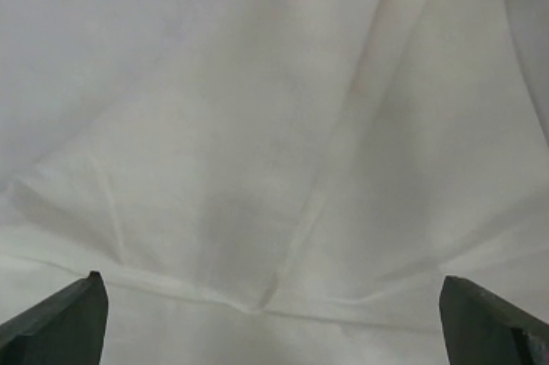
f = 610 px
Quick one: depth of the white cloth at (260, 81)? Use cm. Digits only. 21.3
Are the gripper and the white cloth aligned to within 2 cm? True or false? True.
